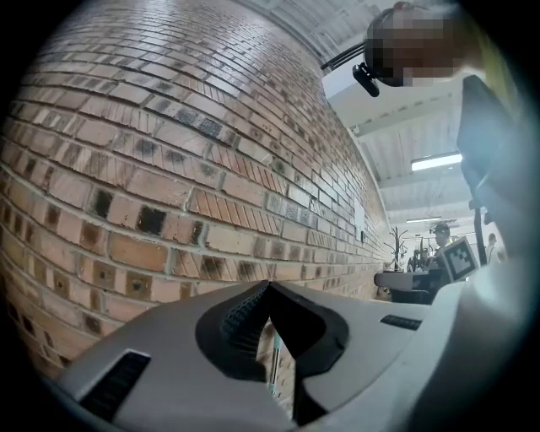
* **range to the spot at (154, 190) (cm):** 18.4
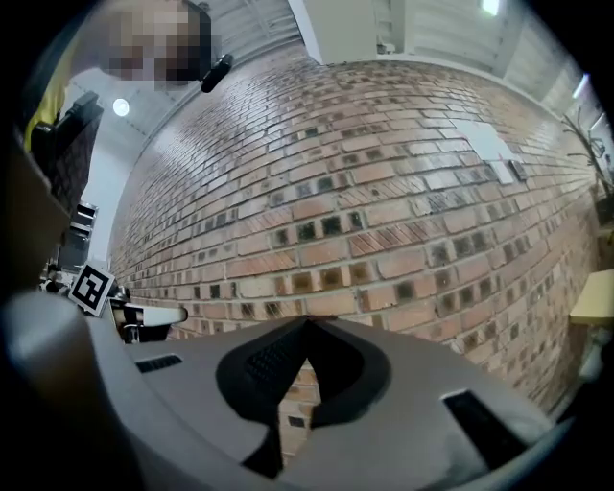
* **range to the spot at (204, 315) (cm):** 40.3
